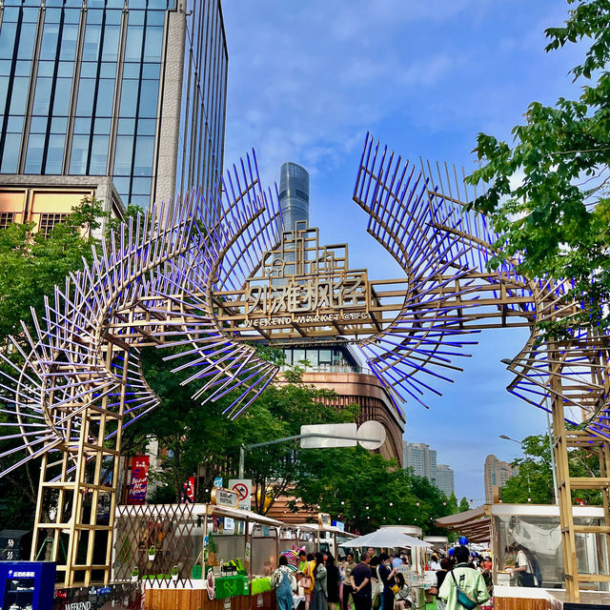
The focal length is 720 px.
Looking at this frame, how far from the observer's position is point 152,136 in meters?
51.1

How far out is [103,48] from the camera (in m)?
52.7

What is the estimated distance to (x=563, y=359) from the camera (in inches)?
418

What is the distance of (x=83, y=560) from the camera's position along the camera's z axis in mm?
20609

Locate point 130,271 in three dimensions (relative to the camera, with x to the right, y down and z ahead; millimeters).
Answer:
(-2844, -550, 11758)

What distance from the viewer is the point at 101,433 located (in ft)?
40.5

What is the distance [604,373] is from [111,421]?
13745 millimetres

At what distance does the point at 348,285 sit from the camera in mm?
10539

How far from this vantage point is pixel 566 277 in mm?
9828

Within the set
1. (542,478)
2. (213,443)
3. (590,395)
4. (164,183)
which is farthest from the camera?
(164,183)

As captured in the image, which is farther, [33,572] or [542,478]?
[542,478]

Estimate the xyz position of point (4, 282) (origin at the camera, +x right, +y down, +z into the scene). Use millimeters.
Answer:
(-7602, -566, 18281)

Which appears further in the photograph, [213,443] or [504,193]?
[213,443]

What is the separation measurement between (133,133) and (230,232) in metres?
43.3

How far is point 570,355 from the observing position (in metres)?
10.6

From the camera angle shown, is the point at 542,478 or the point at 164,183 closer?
the point at 542,478

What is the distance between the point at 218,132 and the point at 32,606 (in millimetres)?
63558

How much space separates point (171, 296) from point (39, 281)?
8.68m

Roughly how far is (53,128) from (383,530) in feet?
128

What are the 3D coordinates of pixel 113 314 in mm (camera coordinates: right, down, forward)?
(-3167, 150, 11984)

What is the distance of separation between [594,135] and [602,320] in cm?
295

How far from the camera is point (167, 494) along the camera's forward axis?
3562cm

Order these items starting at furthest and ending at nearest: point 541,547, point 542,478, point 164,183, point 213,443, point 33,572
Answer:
point 164,183, point 542,478, point 213,443, point 541,547, point 33,572
